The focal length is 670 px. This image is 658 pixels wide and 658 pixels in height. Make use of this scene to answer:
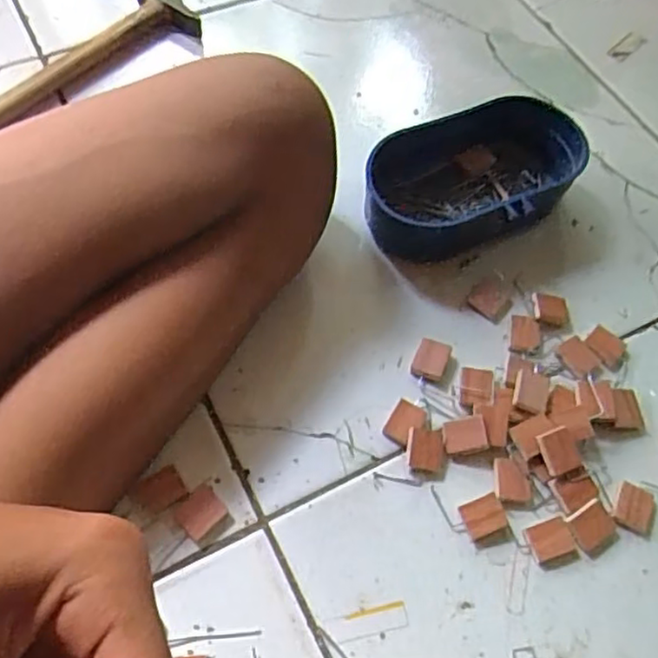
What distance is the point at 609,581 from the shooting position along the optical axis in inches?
14.23

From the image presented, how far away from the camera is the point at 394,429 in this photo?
0.388 metres

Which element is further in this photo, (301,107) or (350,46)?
(350,46)

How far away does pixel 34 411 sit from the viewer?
317 millimetres

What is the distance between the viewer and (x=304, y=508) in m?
0.369

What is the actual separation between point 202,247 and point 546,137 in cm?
25.3

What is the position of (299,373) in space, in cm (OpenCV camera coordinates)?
(-1.8, 2.7, 40.7)

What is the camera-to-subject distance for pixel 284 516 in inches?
14.45

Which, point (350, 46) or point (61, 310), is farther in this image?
point (350, 46)

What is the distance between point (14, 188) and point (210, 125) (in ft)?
0.325

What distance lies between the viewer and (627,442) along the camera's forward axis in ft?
1.301

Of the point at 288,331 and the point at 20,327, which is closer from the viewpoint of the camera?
the point at 20,327

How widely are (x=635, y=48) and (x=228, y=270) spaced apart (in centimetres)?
43.9

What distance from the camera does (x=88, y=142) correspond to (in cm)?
32.8

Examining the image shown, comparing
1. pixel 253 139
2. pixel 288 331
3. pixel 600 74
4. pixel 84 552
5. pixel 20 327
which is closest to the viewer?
pixel 84 552

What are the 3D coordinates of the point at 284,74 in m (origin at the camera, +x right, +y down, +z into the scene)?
(-0.024, -0.138, 0.363)

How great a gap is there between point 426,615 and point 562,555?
83 millimetres

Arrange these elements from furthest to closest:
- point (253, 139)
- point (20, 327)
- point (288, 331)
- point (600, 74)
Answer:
point (600, 74) → point (288, 331) → point (253, 139) → point (20, 327)

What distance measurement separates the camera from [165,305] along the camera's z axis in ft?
1.102

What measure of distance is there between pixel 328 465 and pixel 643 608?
184 millimetres

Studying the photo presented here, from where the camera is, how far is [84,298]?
0.324 m

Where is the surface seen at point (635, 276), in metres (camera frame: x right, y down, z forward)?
(0.208, -0.036, 0.455)

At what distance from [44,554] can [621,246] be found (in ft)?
1.374
